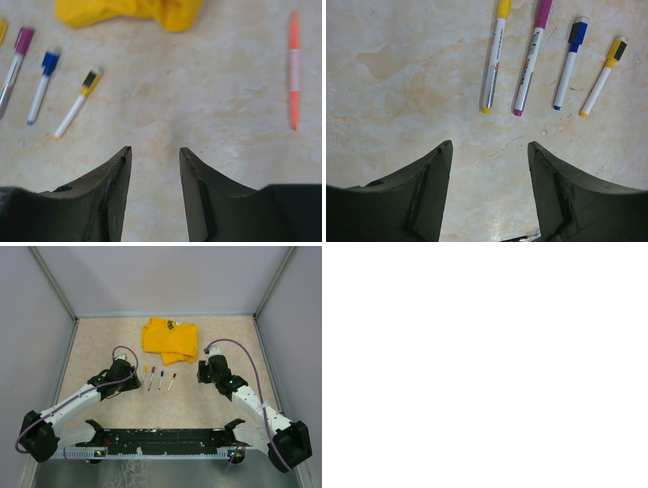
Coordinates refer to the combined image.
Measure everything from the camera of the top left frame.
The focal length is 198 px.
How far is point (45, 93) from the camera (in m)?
0.277
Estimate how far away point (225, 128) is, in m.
0.244
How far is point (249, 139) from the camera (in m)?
0.240
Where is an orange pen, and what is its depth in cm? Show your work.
Location: (294, 70)
Opposite edges: (294, 12), (294, 129)
Size in the image = 129 - 12 = 117 px
True size ≈ 13.8 cm
Depth = focal length · true size / size in the image = 198 · 13.8 / 117 = 23.4 cm
